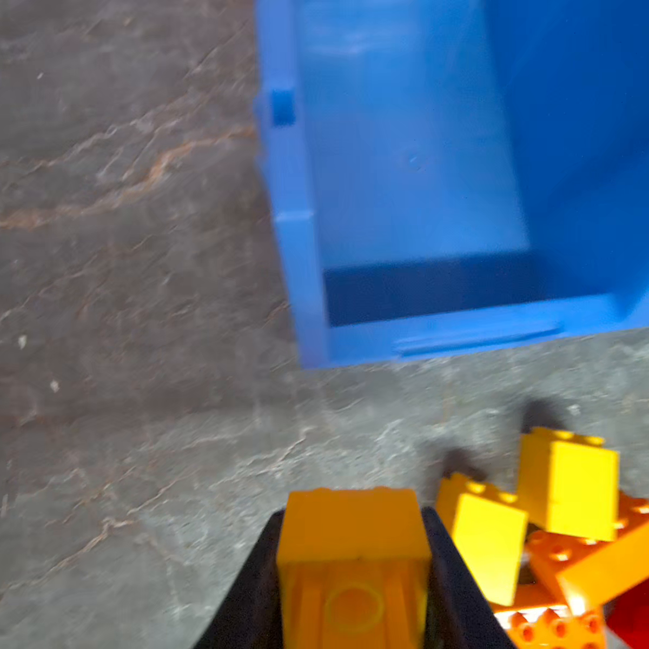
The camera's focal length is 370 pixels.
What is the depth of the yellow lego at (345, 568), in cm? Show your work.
Actual size ≈ 3.0 cm
Opposite edges: (277, 568), (428, 568)
Size in the image = 428 - 277 = 151 px
Depth = focal length × actual size / size in the image = 370 × 3.0 / 151 = 7.4 cm
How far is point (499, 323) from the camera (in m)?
0.158
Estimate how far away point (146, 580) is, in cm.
18.2
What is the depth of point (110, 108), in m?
0.220
